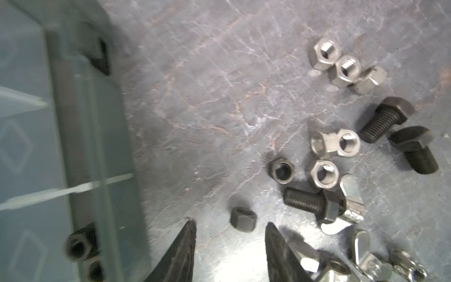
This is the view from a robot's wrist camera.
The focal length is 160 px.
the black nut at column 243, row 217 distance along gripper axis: 23 millimetres
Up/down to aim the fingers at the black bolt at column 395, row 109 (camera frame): up
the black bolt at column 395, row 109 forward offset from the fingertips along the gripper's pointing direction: 69 millimetres
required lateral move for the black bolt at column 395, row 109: right
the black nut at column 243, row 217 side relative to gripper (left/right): right
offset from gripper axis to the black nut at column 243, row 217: right: 11 millimetres, down: 21 millimetres
